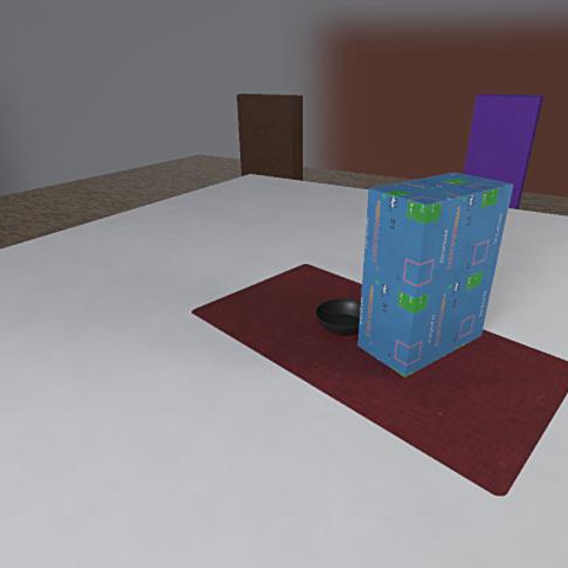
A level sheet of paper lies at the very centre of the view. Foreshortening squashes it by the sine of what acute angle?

~26 degrees

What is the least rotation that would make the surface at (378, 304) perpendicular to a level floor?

~0 degrees

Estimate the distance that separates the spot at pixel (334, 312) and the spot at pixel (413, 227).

~21.6 cm

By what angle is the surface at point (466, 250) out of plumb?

~0 degrees

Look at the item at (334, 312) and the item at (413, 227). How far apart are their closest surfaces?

~0.9 cm

